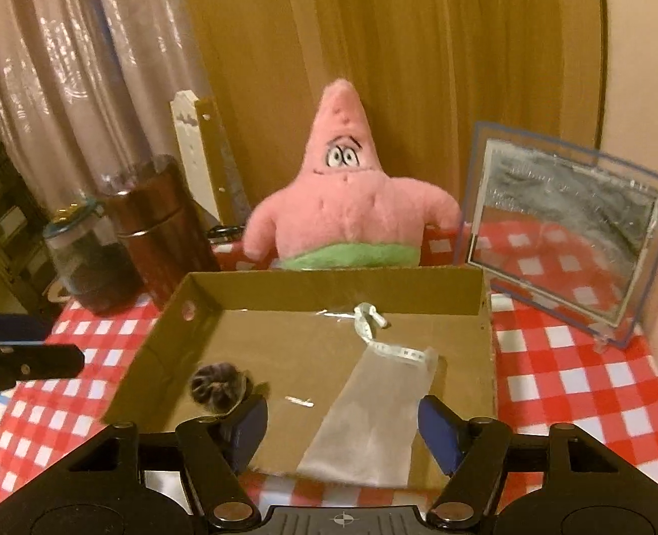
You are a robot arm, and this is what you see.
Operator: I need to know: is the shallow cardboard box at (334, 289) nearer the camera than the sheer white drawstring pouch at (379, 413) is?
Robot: No.
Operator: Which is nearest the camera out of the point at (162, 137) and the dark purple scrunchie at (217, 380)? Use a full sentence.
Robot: In the comparison between the point at (162, 137) and the dark purple scrunchie at (217, 380), the closer to the camera is the dark purple scrunchie at (217, 380).
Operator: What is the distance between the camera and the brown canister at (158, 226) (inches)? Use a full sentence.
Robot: The distance between the lens and the brown canister at (158, 226) is 16.2in.
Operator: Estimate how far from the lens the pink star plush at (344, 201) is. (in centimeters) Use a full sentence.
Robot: In this image, the depth of the pink star plush at (344, 201) is roughly 36.2cm.
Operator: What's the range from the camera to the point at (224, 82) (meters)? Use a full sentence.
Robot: The point at (224, 82) is at a depth of 0.431m.
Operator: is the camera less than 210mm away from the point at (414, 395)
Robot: No.
